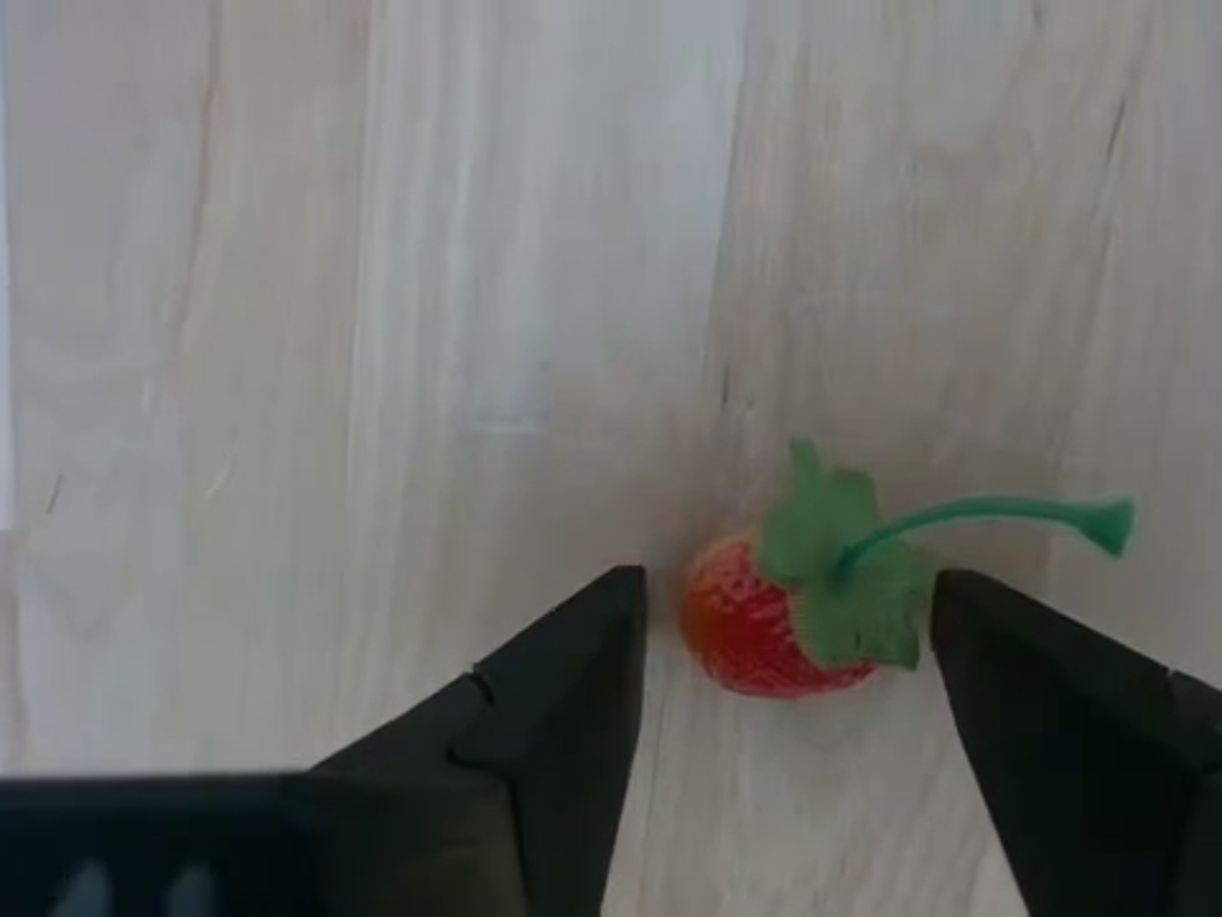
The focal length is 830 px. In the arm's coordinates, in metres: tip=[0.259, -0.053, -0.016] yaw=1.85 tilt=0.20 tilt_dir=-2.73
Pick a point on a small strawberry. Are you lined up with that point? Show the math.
Small strawberry: at (810, 587)
Going straight down, the gripper lands at: (800, 609)
Error right in the picture ~ 0.000 m
Error up in the picture ~ 0.007 m
Picture right, in the arm's axes = (cos(yaw), sin(yaw)) = (cos(1.85), sin(1.85)) = (-0.276, 0.961)
Picture up, in the arm's axes = (-sin(yaw), cos(yaw)) = (-0.961, -0.276)
Move = error right * picture right + error up * picture up = 0.000 * (-0.276, 0.961) + 0.007 * (-0.961, -0.276) = (-0.007, -0.002) m
Goal = tip + move = (0.259, -0.053) + (-0.007, -0.002) = (0.252, -0.055) m
Length of the move = sqrt((-0.007)**2 + (-0.002)**2) = 0.007 m
Lined up (within 0.02 m)? 0.007 < 0.02, so yes
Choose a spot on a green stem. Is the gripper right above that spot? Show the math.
Green stem: at (1106, 518)
Going straight down, the gripper lands at: (800, 609)
Error right in the picture ~ 0.038 m
Error up in the picture ~ 0.013 m
Picture right, in the arm's axes = (cos(yaw), sin(yaw)) = (cos(1.85), sin(1.85)) = (-0.276, 0.961)
Picture up, in the arm's axes = (-sin(yaw), cos(yaw)) = (-0.961, -0.276)
Move = error right * picture right + error up * picture up = 0.038 * (-0.276, 0.961) + 0.013 * (-0.961, -0.276) = (-0.023, 0.033) m
Goal = tip + move = (0.259, -0.053) + (-0.023, 0.033) = (0.236, -0.020) m
Length of the move = sqrt((-0.023)**2 + 0.033**2) = 0.040 m
Lined up (within 0.02 m)? 0.040 >= 0.02, so no
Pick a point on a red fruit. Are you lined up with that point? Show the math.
Red fruit: at (737, 607)
Going straight down, the gripper lands at: (800, 609)
Error right in the picture ~ -0.008 m
Error up in the picture ~ 0.004 m
Picture right, in the arm's axes = (cos(yaw), sin(yaw)) = (cos(1.85), sin(1.85)) = (-0.276, 0.961)
Picture up, in the arm's axes = (-sin(yaw), cos(yaw)) = (-0.961, -0.276)
Move = error right * picture right + error up * picture up = -0.008 * (-0.276, 0.961) + 0.004 * (-0.961, -0.276) = (-0.002, -0.009) m
Goal = tip + move = (0.259, -0.053) + (-0.002, -0.009) = (0.257, -0.062) m
Length of the move = sqrt((-0.002)**2 + (-0.009)**2) = 0.009 m
Lined up (within 0.02 m)? 0.009 < 0.02, so yes
